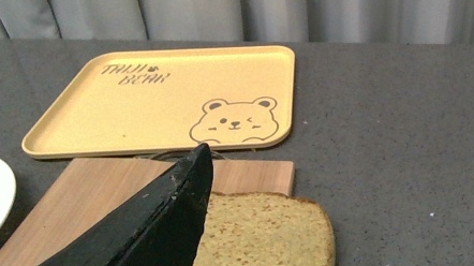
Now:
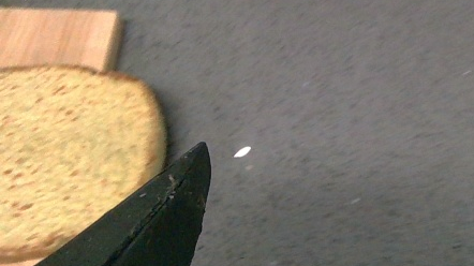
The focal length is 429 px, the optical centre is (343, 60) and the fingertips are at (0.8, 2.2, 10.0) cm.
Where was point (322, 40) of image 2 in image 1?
[440, 182]
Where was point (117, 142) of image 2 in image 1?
[306, 243]
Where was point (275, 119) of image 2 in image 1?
[411, 240]
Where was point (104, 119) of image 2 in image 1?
[296, 228]
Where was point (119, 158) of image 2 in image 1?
[308, 254]
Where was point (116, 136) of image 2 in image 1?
[305, 239]
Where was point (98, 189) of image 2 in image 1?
out of view
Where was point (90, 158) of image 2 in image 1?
[289, 253]
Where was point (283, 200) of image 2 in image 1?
out of view
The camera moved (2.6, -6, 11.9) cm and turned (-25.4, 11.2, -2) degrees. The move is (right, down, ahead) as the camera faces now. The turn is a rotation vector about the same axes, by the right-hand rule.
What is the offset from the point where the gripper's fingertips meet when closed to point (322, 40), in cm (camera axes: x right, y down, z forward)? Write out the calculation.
Match in image 1: (440, 182)
Lens distortion: small
Without the rotation = (440, 182) rotated by (25.4, -11.2, 2) degrees = (351, -11)
Parallax in y = -11 - 40 = -51 px
Pixels from centre = -11 - 60 = -71 px
Depth = (focal length * move down - pixels from centre * move ahead) / parallax = (429 * (-6) - (-71) * 11.9) / (-51) = (-2574 - (-844.9)) / (-51) = -1729.1 / (-51) = 33.9 cm
Right of the camera = (x - centre x) * depth / focal length = (322 - 343) * 33.9 / 429 = -1.7 cm
Down from the camera = (y - centre y) * depth / focal length = (40 - 60) * 33.9 / 429 = -1.6 cm
Offset = (right, down, depth) - fingertips = (-1.7, -1.6, 33.9) - (0.8, 2.2, 10.0) = (-2.5, -3.8, 23.9) cm
Between the fingers? no
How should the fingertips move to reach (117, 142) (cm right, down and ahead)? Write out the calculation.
Match in image 1: (306, 243)
Lens distortion: small
Without the rotation = (306, 243) rotated by (25.4, -11.2, 2) degrees = (221, 42)
Parallax in x = 221 - 117 = 104 px
Pixels from centre = 221 - 343 = -122 px
Depth = (focal length * move right - pixels from centre * move ahead) / parallax = (429 * 2.6 - (-122) * 11.9) / 104 = (1115.4 - (-1451.8)) / 104 = 2567.2 / 104 = 24.7 cm
Right of the camera: about -13.2 cm
Down from the camera: about 4.8 cm
Offset = (right, down, depth) - fingertips = (-13.2, 4.8, 24.7) - (0.8, 2.2, 10.0) = (-14.0, 2.6, 14.7) cm
Between the fingers? no
